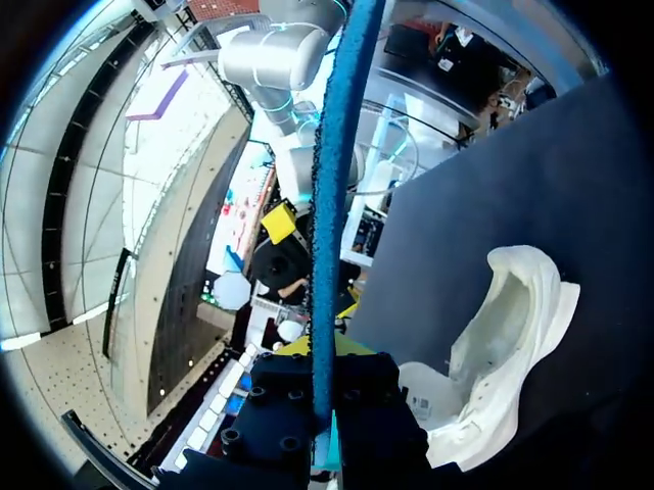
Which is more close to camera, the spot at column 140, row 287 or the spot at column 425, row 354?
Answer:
The spot at column 425, row 354.
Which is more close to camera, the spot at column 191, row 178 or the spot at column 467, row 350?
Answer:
The spot at column 467, row 350.
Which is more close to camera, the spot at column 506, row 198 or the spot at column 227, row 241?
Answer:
The spot at column 506, row 198.
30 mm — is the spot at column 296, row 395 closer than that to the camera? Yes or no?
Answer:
No.
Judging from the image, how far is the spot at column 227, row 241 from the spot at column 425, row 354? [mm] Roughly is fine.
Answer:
7146 mm.
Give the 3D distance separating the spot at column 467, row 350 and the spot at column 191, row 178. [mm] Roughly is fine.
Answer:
6451 mm.
